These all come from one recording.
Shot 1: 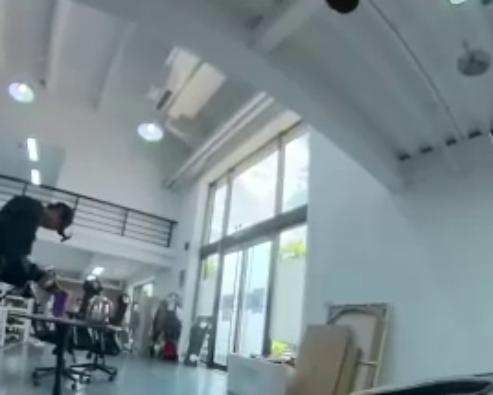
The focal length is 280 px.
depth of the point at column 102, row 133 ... 5.91 m
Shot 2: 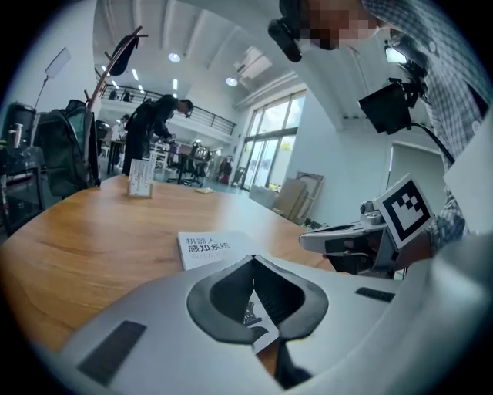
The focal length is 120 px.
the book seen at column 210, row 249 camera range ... 0.23 m
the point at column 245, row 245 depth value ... 0.29 m
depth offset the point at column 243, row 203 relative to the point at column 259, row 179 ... -3.57 m
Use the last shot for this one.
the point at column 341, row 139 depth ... 2.14 m
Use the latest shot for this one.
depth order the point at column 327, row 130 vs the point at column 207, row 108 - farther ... the point at column 207, row 108
